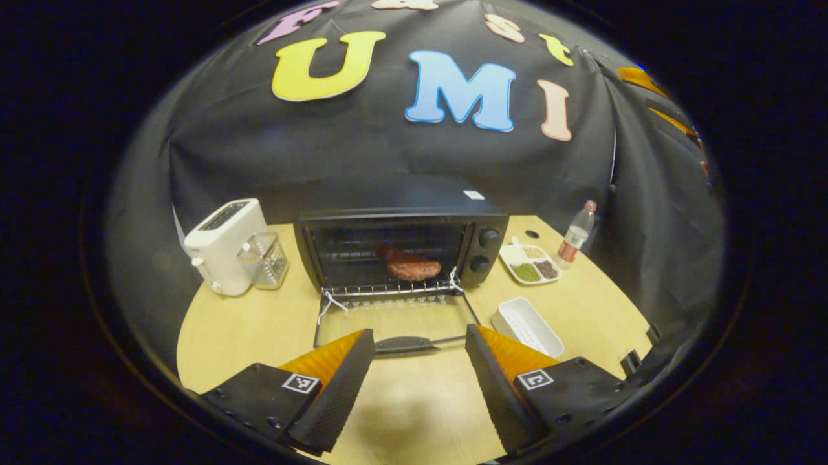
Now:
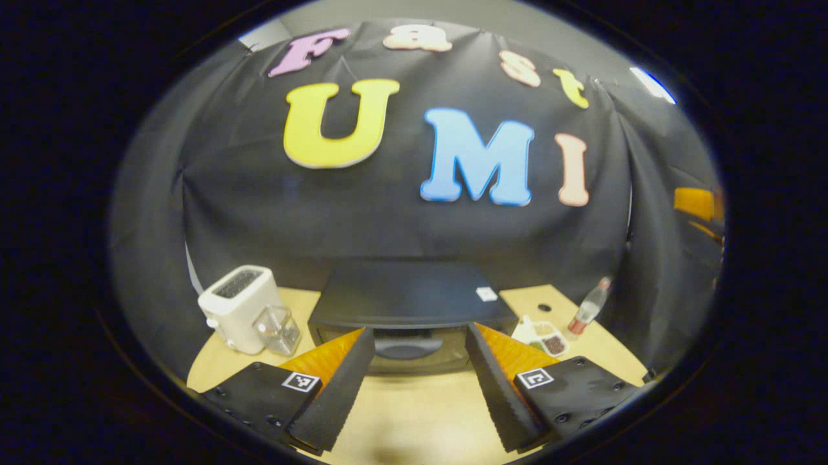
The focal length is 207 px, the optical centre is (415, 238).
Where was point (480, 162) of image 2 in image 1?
[463, 93]
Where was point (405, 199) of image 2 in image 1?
[390, 122]
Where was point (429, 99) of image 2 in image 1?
[414, 44]
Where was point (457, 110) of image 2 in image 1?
[441, 53]
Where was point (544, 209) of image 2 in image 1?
[528, 140]
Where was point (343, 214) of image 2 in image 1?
[329, 142]
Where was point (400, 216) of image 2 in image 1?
[386, 140]
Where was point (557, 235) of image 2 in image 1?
[542, 168]
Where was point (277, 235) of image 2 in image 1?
[262, 173]
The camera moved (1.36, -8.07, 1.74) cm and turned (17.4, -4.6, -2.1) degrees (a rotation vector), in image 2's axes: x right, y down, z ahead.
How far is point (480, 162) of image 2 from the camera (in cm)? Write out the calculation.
Same point in image 1: (463, 93)
Lens distortion: too large to triangulate
Estimated depth ≈ 57.7 cm
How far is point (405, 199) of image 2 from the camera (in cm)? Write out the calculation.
Same point in image 1: (390, 122)
Lens distortion: too large to triangulate
Estimated depth ≈ 60.0 cm
